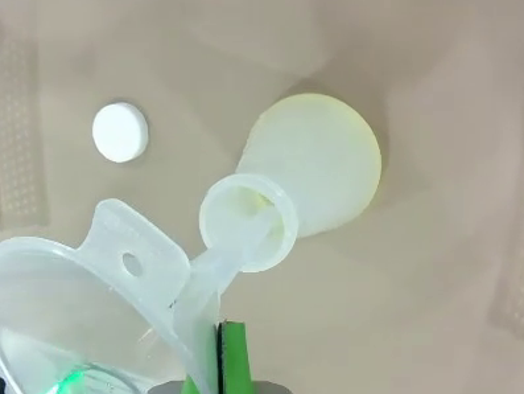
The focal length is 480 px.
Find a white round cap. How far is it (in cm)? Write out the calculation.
Position in the image: (119, 126)
Endpoints: (120, 102), (120, 161)
Size in pixels = 161 - 102 = 59 px
Actual size ≈ 5.4 cm
Depth = focal length · actual size / size in pixels = 480 · 5.4 / 59 = 43.9 cm
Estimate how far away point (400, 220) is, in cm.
35.0
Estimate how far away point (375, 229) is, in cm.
36.1
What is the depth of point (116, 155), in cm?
42.5
